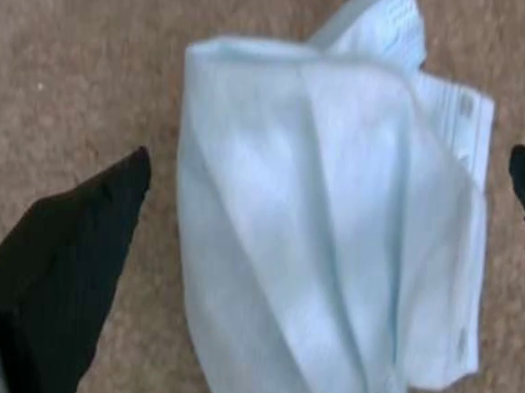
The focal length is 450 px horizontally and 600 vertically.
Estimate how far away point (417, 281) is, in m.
0.12
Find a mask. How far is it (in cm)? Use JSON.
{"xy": [332, 230], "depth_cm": 11.8}
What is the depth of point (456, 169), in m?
0.13
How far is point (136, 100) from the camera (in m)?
0.16
